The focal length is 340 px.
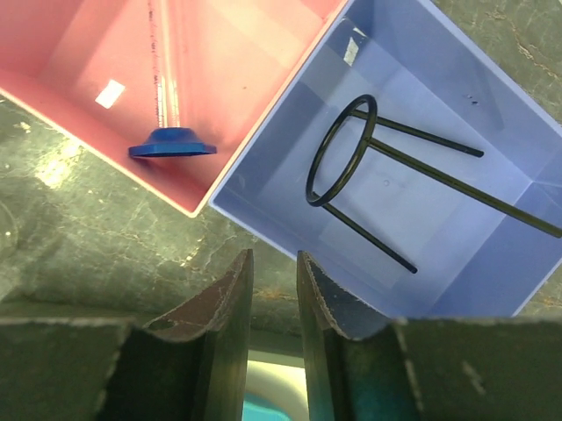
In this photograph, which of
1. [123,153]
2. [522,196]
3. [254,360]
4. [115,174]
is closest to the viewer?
[123,153]

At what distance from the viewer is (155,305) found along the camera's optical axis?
0.962 ft

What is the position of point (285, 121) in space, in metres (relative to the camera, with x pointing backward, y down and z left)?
(-0.265, -0.069, -0.005)

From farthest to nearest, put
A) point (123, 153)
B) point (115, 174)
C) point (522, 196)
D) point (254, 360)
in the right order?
point (522, 196) → point (115, 174) → point (254, 360) → point (123, 153)

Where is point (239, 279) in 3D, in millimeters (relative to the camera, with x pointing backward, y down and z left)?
(-108, 21, 13)

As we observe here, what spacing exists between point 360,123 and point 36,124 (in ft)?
0.807

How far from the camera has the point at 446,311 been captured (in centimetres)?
29.4

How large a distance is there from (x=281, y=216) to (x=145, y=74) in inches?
5.79

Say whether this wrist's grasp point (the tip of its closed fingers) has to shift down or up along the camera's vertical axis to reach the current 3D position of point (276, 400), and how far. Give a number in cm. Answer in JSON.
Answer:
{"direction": "down", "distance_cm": 12.9}

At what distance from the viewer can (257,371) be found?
0.892ft

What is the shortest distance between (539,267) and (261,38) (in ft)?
0.863

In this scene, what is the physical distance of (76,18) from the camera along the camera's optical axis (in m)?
0.233

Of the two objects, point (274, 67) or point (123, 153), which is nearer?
point (123, 153)

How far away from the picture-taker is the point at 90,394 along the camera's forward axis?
30 millimetres

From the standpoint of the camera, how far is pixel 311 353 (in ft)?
0.308

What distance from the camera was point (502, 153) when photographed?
0.286 meters

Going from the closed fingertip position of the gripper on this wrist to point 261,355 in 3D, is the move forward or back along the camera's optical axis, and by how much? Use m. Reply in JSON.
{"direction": "forward", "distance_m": 0.096}

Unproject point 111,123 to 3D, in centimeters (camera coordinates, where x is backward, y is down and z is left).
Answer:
(-25.3, -6.5, 12.4)

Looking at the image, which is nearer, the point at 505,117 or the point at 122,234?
the point at 505,117

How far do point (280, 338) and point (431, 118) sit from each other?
22.0 centimetres

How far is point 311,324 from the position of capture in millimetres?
92

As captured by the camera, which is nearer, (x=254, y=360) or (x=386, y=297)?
(x=254, y=360)

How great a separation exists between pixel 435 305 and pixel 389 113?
17.6 centimetres

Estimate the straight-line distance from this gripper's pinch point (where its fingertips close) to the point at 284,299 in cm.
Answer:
16.5

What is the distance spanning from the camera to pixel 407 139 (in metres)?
0.278

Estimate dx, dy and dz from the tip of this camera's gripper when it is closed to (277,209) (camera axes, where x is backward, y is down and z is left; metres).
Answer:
(-0.130, -0.022, -0.001)
